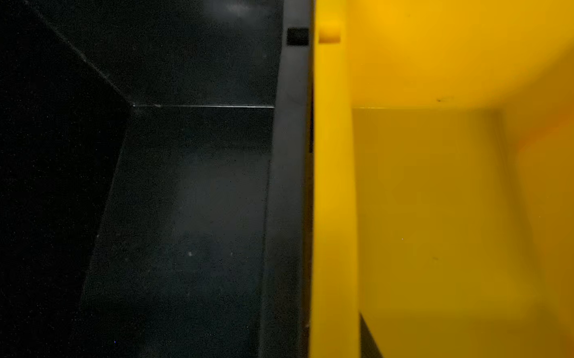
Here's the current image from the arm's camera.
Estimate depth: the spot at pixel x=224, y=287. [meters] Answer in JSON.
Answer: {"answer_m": 0.15}
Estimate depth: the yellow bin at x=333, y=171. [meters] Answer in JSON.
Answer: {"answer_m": 0.07}
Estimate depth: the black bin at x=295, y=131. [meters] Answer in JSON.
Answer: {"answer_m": 0.08}
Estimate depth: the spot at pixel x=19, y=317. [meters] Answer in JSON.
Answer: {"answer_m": 0.13}
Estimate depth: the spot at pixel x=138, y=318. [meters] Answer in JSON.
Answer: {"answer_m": 0.16}
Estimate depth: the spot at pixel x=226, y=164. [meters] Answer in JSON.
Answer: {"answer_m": 0.17}
